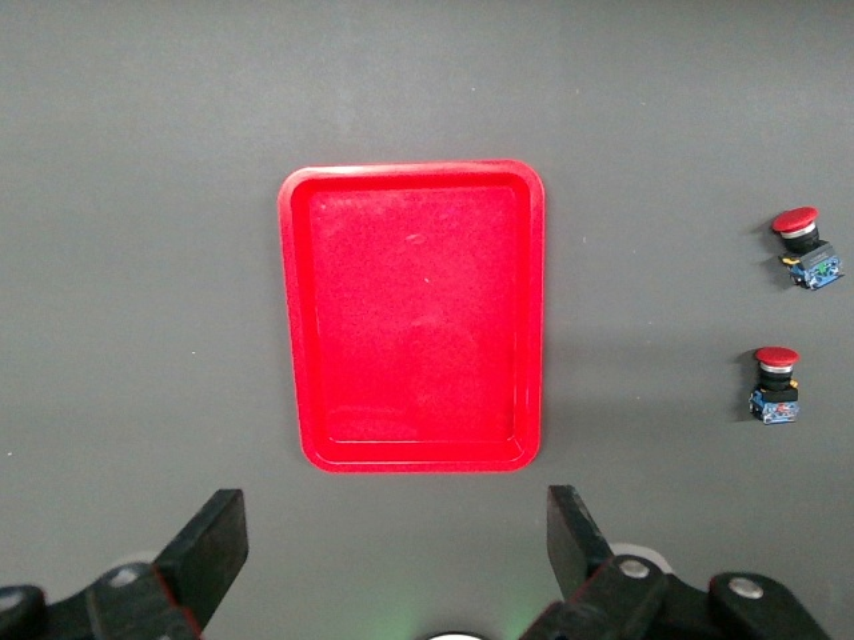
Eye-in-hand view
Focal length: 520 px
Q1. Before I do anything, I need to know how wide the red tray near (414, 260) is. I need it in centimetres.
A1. Somewhere near 26.8 cm.

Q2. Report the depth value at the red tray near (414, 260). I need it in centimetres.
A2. Depth: 55.2 cm.

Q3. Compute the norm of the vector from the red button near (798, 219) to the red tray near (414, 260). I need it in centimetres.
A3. It comes to 38.1 cm.

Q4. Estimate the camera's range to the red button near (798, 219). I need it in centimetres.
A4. The camera is 49.9 cm from the red button near (798, 219).

